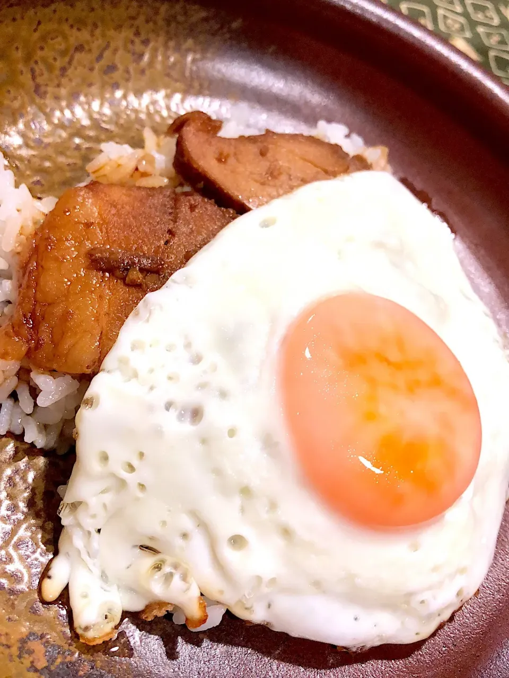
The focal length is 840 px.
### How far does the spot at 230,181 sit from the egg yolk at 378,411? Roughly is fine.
2 in.

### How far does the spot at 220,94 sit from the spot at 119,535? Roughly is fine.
4 in.

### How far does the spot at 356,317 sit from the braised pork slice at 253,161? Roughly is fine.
2 in.

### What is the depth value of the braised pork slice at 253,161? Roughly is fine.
7 in.

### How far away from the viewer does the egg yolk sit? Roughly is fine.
6 in.

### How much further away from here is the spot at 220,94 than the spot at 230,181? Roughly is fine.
1 in.

